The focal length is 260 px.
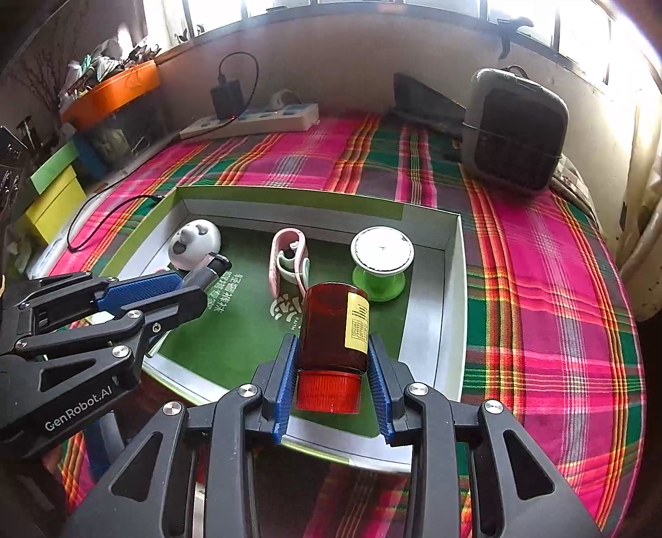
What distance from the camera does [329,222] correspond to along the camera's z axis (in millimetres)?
179

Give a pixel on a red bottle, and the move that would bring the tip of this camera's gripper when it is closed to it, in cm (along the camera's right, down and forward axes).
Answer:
(336,326), offset (0.2, -1.7, -2.6)

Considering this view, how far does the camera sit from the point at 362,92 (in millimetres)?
348

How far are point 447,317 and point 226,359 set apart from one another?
130 millimetres

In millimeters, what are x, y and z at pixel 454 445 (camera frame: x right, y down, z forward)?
(34, 45, 51)

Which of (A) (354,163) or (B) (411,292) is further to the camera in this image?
(A) (354,163)

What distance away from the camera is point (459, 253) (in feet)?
0.430

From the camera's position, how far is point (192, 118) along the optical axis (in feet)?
1.456

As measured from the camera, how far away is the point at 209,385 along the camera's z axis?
12.5 cm

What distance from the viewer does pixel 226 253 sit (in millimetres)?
185

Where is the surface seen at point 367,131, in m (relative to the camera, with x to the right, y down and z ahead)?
(0.054, -0.210, 0.320)

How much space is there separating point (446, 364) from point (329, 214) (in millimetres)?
123

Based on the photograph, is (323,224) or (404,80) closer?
(323,224)

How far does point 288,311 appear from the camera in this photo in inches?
5.99

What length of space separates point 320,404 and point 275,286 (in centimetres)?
8.0

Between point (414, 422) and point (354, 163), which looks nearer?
point (414, 422)

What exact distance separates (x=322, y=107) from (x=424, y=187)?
0.294 metres

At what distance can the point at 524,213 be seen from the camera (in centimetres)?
20.3
